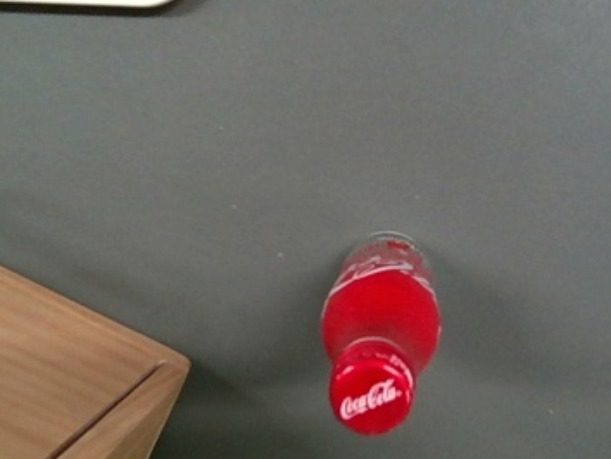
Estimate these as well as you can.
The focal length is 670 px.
the spot at (x=529, y=194) camera distance: 373 mm
the spot at (x=575, y=251) camera distance: 374 mm
the spot at (x=275, y=409) depth from viewpoint: 411 mm
camera range gap the spot at (x=456, y=99) over the spot at (x=28, y=435): 93 mm
distance the spot at (x=529, y=194) to the spot at (x=275, y=409): 201 mm
